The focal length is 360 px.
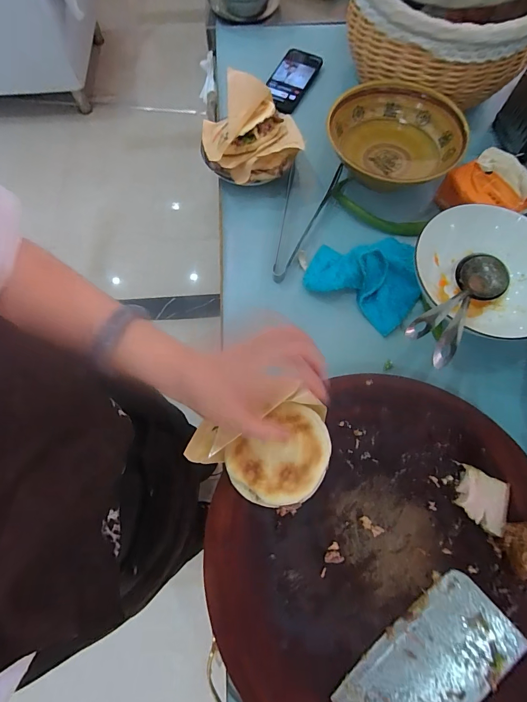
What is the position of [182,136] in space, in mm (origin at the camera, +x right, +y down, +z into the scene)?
(-419, -1117, 1858)

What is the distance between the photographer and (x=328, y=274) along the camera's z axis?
509mm

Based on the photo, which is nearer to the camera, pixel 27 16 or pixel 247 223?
pixel 247 223

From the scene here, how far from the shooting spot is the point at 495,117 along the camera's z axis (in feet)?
2.12

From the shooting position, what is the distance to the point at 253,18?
759 millimetres

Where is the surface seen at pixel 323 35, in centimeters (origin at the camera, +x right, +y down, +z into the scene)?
(12.7, -66.1, 74.8)

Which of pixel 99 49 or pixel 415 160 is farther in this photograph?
pixel 99 49

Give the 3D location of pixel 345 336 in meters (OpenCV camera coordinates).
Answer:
(0.119, -0.021, 0.521)

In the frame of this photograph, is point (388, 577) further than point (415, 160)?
No

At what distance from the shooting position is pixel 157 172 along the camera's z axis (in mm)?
1881

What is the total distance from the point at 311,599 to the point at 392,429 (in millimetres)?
200

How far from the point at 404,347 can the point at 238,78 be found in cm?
46.2

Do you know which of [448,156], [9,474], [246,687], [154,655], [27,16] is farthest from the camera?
[27,16]

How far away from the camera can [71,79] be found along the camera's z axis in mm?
1642

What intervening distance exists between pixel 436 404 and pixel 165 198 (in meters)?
1.84

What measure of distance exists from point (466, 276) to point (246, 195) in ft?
1.20

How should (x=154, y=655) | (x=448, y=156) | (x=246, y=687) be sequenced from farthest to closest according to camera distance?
(x=154, y=655)
(x=448, y=156)
(x=246, y=687)

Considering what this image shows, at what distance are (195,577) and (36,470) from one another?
1.05m

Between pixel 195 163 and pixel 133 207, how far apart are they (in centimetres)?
39.9

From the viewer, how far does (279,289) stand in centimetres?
54.5

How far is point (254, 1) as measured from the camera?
0.71 meters

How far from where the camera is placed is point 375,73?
0.62 metres

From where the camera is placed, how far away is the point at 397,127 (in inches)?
23.99
